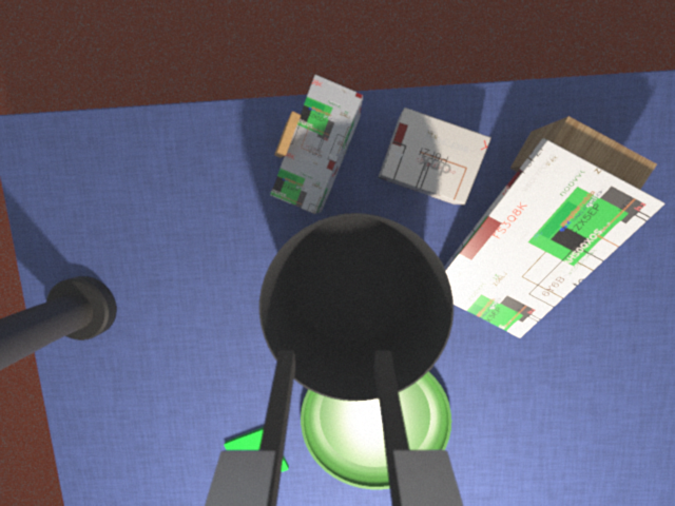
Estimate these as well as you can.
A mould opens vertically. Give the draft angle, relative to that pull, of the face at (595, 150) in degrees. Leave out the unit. 90
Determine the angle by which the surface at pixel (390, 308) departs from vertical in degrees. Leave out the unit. 90
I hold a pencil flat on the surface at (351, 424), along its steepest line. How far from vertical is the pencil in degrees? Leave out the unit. 90
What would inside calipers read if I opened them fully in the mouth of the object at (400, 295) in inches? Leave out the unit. 7.3
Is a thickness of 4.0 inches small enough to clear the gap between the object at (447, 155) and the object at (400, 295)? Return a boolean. false
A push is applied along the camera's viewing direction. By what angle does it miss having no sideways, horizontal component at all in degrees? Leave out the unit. 9
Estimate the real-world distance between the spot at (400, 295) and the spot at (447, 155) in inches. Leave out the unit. 7.5
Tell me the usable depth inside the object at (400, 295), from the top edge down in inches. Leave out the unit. 5.3
